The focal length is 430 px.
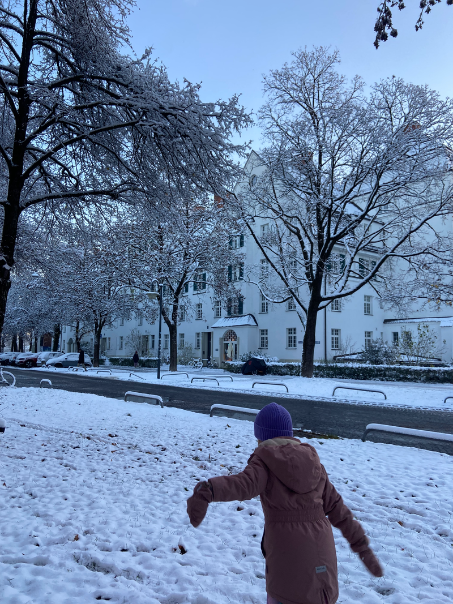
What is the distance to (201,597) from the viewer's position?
2.90 m

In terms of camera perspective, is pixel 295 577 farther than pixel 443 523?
No

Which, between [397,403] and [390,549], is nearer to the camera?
[390,549]

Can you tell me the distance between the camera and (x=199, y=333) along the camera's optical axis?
43.7 metres

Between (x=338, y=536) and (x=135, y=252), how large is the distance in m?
24.4

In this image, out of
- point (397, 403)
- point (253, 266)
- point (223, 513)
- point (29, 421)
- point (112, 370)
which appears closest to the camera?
point (223, 513)

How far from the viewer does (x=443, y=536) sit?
403cm

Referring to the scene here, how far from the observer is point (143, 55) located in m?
8.17

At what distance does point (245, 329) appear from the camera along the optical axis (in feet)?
121

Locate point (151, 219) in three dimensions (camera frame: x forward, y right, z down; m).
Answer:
(10.14, -1.78, -1.94)

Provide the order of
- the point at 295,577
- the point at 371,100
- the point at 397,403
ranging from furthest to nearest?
the point at 371,100 → the point at 397,403 → the point at 295,577

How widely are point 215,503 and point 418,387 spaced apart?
59.6 ft

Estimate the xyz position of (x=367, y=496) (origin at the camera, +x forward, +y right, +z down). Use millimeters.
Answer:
(5074, 1667, 2300)

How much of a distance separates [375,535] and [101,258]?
2618 centimetres

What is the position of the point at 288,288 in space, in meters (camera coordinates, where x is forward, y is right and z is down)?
(22.34, 3.23, -0.71)

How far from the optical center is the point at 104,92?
29.1ft

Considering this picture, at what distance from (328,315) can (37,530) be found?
102ft

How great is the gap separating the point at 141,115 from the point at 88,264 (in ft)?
76.6

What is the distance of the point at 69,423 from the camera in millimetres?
9617

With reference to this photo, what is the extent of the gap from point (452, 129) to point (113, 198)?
15.5 meters

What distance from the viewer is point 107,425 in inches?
373

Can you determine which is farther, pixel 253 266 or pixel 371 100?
pixel 253 266

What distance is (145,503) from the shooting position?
4.73 m
